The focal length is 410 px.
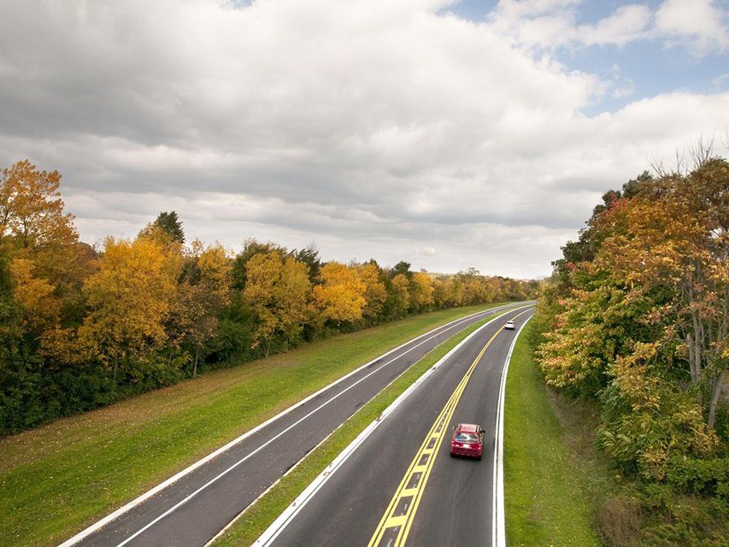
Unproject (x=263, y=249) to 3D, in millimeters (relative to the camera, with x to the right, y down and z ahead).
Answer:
(-12308, -2836, 50105)

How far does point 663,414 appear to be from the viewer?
15781mm

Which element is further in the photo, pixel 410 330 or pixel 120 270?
pixel 410 330

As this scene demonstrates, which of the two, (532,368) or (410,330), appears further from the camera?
(410,330)

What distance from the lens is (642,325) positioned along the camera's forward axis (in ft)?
69.0

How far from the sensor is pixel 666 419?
1521 centimetres

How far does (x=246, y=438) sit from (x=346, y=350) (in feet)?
88.3

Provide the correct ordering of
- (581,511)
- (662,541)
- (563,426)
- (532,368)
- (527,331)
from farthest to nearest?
(527,331), (532,368), (563,426), (581,511), (662,541)

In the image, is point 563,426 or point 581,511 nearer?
point 581,511

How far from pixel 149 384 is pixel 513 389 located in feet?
95.7

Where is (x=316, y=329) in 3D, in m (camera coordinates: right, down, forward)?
(-6.51, 7.69, 55.81)

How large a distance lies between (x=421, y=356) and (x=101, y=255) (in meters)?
34.8

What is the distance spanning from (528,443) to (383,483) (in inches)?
372

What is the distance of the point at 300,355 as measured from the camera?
46.7m

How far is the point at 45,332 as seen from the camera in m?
26.3

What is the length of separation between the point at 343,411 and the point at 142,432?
1156 cm

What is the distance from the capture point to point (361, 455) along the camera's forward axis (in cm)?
1959

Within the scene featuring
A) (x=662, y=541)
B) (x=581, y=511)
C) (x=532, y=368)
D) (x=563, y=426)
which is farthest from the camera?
(x=532, y=368)

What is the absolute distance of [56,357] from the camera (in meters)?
27.0

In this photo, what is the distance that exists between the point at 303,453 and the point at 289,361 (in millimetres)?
23854

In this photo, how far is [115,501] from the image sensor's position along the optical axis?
51.9 ft

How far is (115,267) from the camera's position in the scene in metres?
28.4

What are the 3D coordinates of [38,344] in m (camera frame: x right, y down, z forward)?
(-20.83, 4.59, 26.55)
